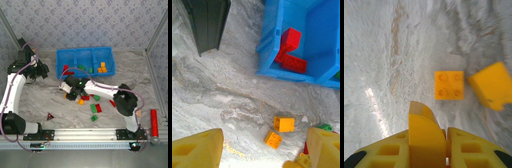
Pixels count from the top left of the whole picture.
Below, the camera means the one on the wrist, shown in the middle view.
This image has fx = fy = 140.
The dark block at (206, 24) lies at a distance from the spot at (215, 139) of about 148 millimeters.
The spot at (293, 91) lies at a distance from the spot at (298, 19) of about 202 millimeters.
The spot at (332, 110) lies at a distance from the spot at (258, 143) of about 249 millimeters.
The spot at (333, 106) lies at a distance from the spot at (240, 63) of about 314 millimeters.
